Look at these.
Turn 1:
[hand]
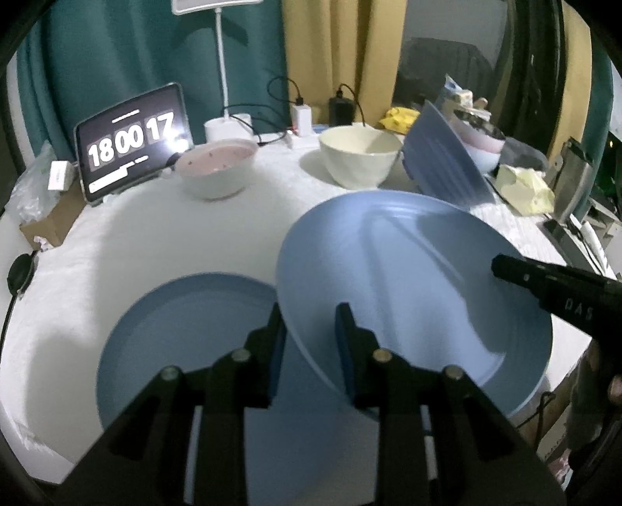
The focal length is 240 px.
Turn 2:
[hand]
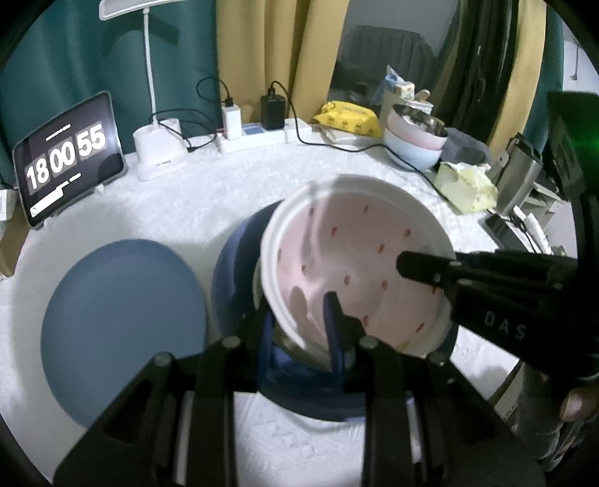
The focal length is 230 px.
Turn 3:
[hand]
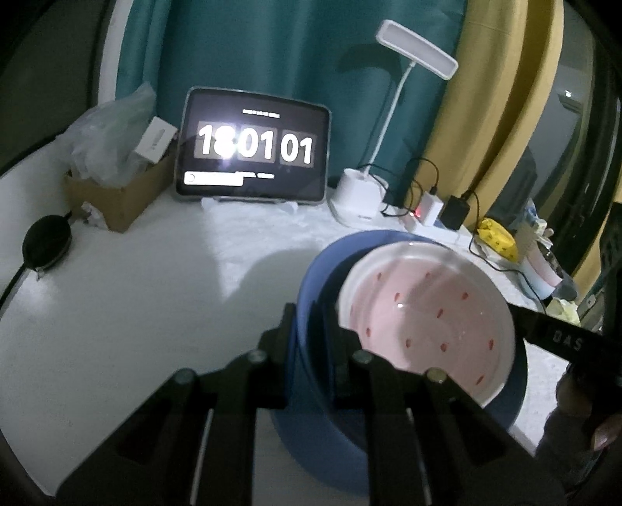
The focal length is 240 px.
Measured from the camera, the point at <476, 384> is 10 cm away.
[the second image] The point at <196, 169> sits 35 cm from the camera.
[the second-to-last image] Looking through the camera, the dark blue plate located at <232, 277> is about 13 cm away.
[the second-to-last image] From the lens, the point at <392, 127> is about 34 cm away.
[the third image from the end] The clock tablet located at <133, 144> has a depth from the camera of 32 cm.
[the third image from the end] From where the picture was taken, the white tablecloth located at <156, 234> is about 27 cm away.
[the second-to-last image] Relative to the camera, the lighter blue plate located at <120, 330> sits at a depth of 16 cm.
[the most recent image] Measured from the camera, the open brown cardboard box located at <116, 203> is 21 cm away.
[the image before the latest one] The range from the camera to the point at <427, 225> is 14 cm.
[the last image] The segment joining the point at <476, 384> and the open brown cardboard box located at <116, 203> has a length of 37 cm.
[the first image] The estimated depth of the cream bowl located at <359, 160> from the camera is 27 cm.
